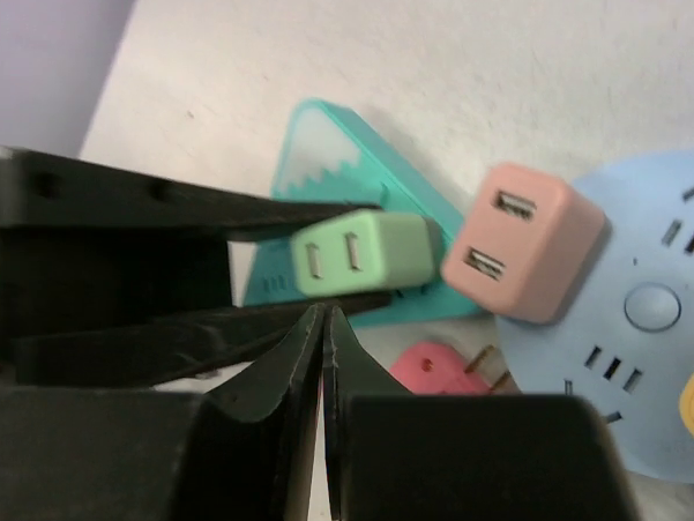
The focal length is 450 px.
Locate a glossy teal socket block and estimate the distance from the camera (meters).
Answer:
[320,134], 0.220 meters

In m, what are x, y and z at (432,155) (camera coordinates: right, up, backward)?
(0.044, 0.054, -0.234)

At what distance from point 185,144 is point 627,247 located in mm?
371

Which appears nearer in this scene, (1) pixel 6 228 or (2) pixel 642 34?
(1) pixel 6 228

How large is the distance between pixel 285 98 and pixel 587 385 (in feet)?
0.87

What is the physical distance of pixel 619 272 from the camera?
0.475ft

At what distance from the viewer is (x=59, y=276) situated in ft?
0.46

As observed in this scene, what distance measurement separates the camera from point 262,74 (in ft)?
1.14

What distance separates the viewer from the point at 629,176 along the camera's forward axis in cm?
14.8

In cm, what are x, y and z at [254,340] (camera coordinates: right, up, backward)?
(-3.1, -2.7, -15.3)

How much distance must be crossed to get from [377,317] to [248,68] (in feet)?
0.84

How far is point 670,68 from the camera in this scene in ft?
0.56

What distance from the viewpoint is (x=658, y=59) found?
0.17 meters

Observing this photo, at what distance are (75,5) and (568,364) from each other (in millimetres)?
689

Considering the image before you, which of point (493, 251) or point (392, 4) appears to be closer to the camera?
point (493, 251)

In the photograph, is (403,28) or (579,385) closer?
(579,385)

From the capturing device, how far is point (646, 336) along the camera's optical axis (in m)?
0.14

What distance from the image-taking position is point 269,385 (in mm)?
84

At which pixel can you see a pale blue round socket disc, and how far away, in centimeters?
(655, 365), 13.5 centimeters
